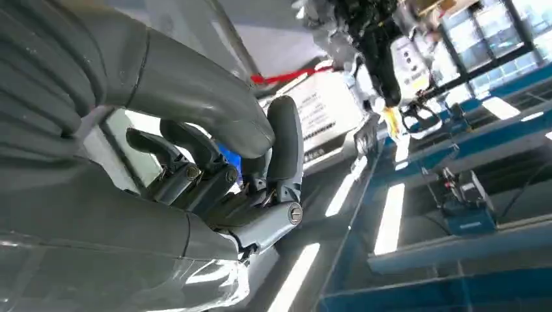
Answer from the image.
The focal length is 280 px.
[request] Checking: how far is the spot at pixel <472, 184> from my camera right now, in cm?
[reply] About 178.0 cm
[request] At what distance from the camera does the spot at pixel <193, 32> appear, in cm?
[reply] About 133.2 cm
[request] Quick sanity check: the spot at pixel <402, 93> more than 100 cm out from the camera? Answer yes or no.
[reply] Yes
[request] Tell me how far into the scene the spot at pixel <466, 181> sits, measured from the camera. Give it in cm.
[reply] About 180.5 cm
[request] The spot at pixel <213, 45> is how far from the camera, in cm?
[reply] About 136.1 cm
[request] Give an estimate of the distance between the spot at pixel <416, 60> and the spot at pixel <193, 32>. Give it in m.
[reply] About 1.343 m
